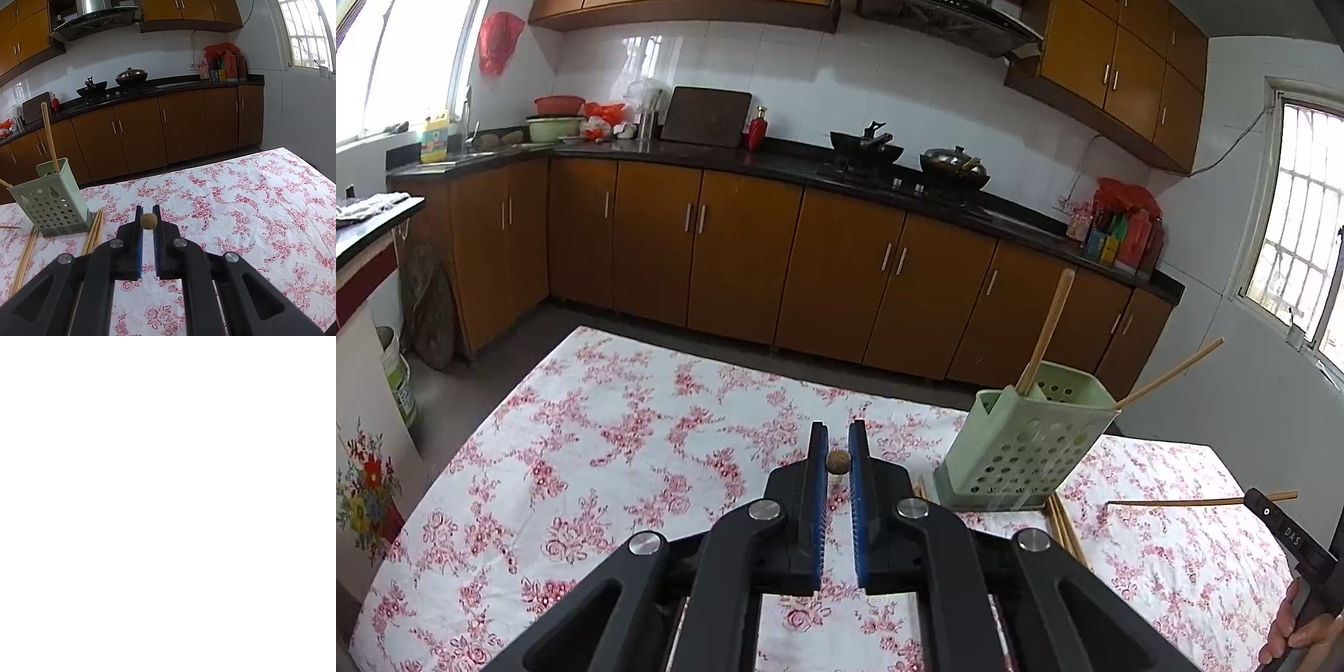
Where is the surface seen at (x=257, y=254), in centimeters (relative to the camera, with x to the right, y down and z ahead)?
(14.4, 13.2, 20.8)

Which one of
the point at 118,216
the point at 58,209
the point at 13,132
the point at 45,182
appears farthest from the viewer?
the point at 13,132

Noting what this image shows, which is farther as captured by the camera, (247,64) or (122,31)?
(247,64)

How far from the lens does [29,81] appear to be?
1264 mm

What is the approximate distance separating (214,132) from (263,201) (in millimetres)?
1305

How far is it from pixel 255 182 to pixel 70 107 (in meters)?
1.797

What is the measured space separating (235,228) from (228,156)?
155.1cm

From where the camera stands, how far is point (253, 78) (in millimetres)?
1492

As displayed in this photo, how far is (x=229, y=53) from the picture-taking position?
1.361m

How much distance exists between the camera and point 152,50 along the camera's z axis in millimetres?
1510

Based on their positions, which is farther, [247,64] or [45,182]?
[247,64]

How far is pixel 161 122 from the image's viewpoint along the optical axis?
1.372 metres

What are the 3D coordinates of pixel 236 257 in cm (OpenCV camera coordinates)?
(3.2, 4.0, 6.4)

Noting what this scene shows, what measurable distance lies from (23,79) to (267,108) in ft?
9.174

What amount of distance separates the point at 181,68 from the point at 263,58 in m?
0.946

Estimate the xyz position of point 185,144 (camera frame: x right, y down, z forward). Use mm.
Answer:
(162, -219, 1519)

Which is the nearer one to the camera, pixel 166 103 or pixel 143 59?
pixel 166 103

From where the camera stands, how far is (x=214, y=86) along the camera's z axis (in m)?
1.317

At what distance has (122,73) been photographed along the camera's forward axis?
4.304 ft

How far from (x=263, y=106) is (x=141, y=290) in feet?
6.206

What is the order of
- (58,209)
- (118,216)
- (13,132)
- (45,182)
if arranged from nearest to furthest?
(45,182), (58,209), (118,216), (13,132)

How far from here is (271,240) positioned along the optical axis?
0.224 meters

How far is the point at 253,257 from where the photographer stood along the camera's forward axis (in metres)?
0.206
